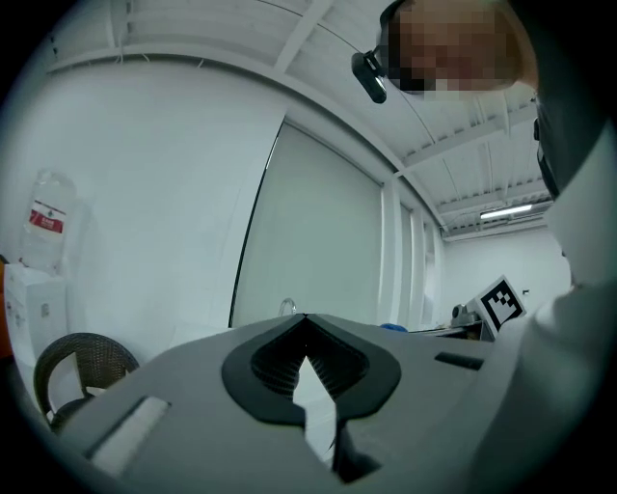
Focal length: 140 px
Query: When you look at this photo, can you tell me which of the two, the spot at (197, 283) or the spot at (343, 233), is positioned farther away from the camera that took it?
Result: The spot at (343, 233).
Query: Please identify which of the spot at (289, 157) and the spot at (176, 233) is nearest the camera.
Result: The spot at (176, 233).
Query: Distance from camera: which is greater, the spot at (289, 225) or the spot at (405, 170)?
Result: The spot at (405, 170).
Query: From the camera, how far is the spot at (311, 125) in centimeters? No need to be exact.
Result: ~127 cm.
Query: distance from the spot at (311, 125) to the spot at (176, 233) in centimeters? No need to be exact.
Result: ~153 cm.
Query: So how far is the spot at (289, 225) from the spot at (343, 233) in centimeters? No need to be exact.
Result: ~57 cm.
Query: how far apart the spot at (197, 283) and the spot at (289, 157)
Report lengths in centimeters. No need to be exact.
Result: ~118 cm.
